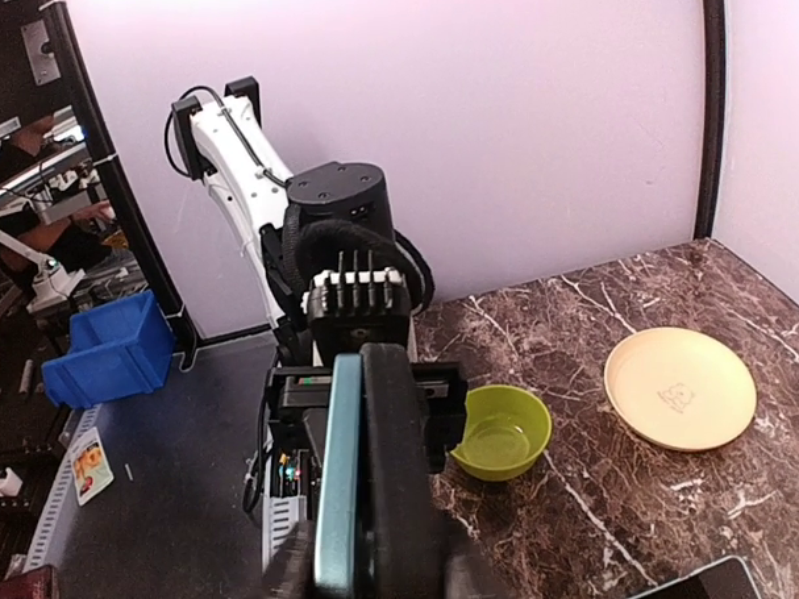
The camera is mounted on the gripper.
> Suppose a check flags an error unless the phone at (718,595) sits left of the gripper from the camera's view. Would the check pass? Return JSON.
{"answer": "no"}
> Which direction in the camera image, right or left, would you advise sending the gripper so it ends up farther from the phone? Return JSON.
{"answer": "left"}
